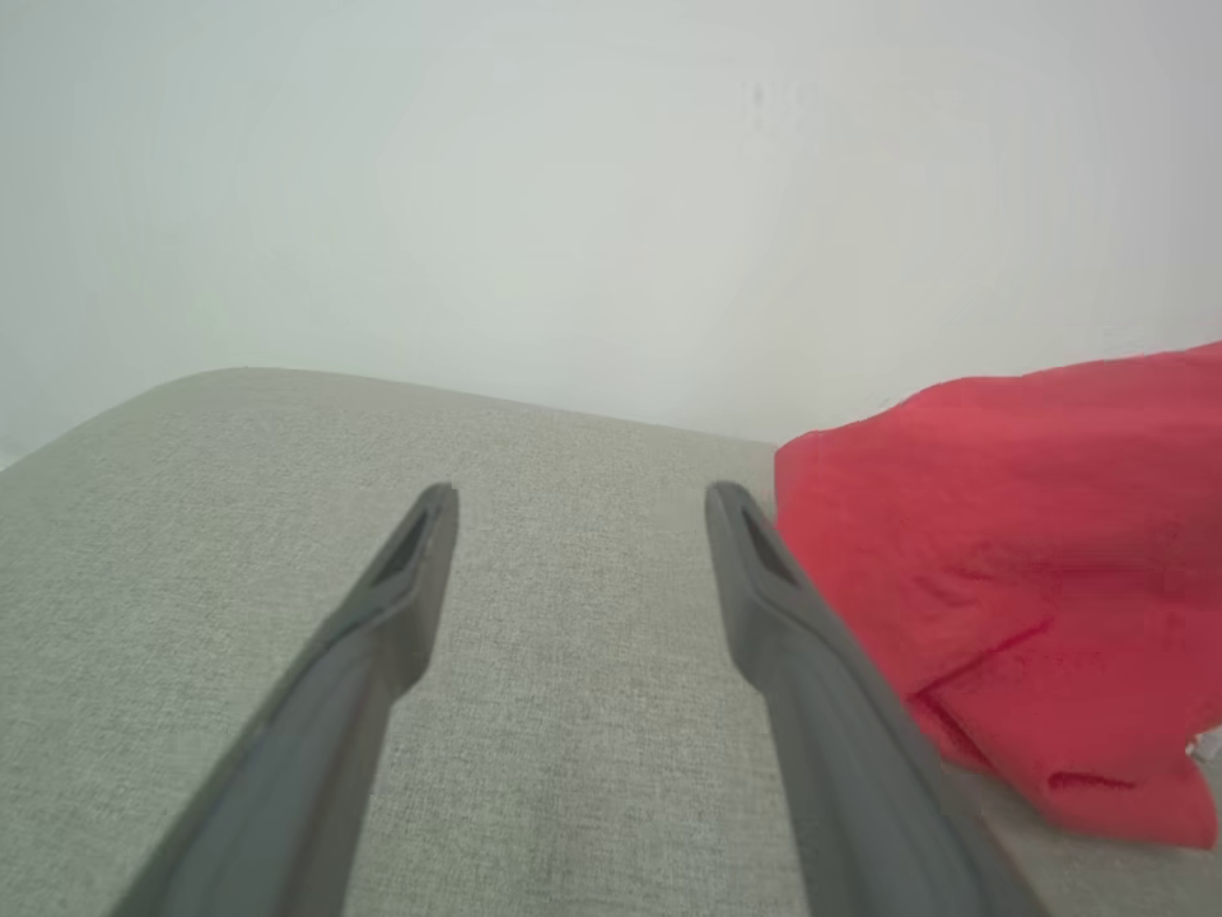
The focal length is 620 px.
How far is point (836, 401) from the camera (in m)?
0.606
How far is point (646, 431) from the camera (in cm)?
43.5
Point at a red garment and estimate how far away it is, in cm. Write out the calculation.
Location: (1086, 536)
Opposite edges: (1073, 366), (1170, 842)
Size in pixels = sqrt((1170 - 1073)^2 + (842 - 366)^2) = 486 px
True size: about 17.1 cm
Depth = focal length * true size / size in pixels = 620 * 17.1 / 486 = 21.8 cm
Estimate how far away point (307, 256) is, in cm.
58.0
